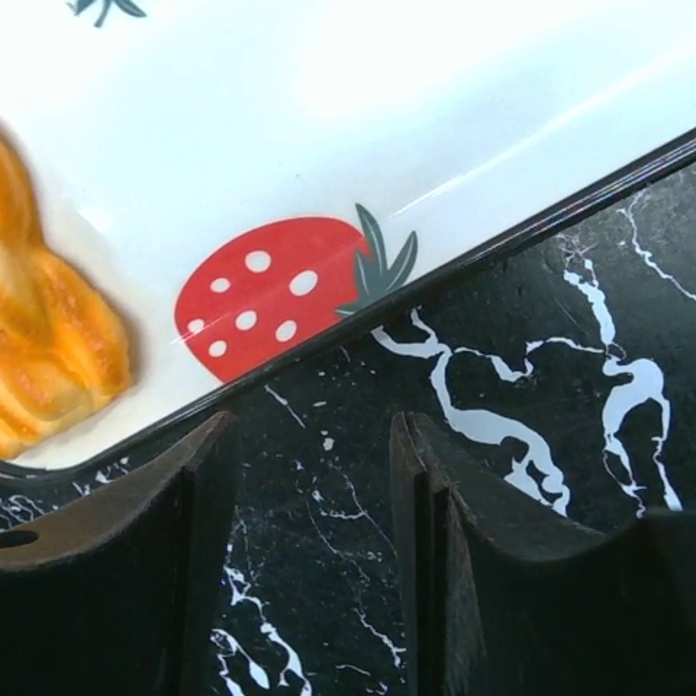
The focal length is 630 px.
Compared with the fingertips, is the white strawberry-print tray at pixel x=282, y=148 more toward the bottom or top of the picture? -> top
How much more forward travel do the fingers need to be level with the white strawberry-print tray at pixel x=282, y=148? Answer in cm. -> about 7.5 cm
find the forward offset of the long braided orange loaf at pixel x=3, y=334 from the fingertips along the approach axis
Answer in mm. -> about 44 mm
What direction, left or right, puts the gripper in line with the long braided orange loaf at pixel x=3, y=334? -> left
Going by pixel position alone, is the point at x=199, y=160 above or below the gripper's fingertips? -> above
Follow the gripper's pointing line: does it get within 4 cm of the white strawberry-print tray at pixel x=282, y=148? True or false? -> true
